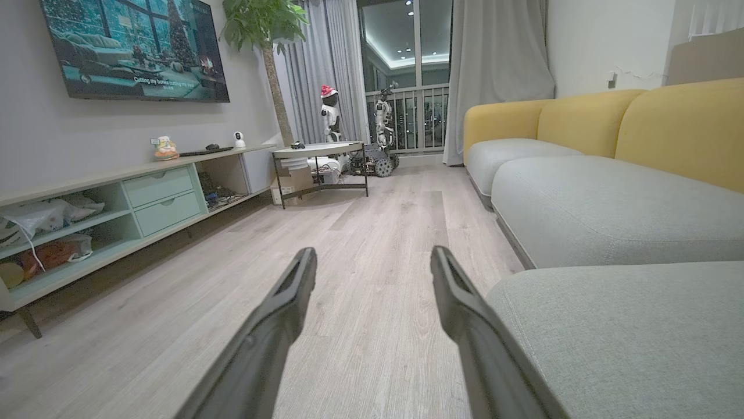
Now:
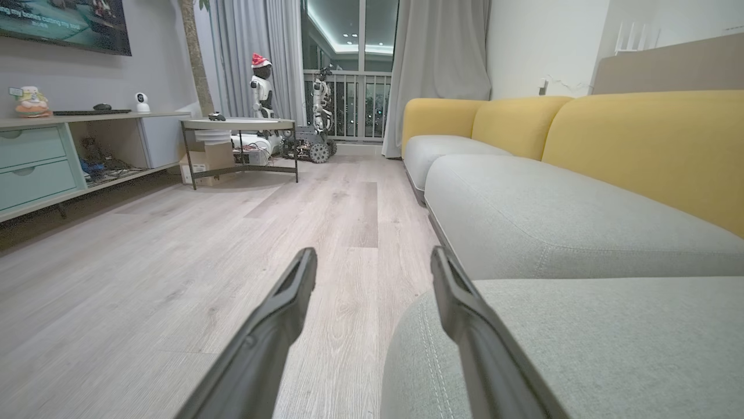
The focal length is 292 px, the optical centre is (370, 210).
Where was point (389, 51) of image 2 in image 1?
[443, 59]
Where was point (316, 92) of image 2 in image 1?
[379, 112]
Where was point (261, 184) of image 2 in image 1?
[336, 201]
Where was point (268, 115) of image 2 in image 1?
[337, 138]
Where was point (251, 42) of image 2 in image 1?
[319, 75]
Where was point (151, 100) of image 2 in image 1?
[245, 136]
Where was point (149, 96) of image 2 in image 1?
[243, 134]
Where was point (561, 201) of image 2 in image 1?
[630, 198]
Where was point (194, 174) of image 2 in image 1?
[283, 196]
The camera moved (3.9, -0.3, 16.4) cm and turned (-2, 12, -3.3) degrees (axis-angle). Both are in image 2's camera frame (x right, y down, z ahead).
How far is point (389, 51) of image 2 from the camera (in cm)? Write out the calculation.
Same point in image 1: (443, 59)
Lens distortion: small
Without the rotation = (443, 59) rotated by (2, -12, 3.3) degrees = (390, 54)
Parallax in y = 54 - 51 = 3 px, too small to triangulate
Depth by eye ≈ 364.5 cm
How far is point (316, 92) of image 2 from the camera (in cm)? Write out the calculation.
Same point in image 1: (379, 112)
Lens distortion: small
Without the rotation = (379, 112) rotated by (2, -12, 3.3) degrees = (323, 98)
Parallax in x = 323 - 316 = 7 px, too small to triangulate
Depth by eye ≈ 310.6 cm
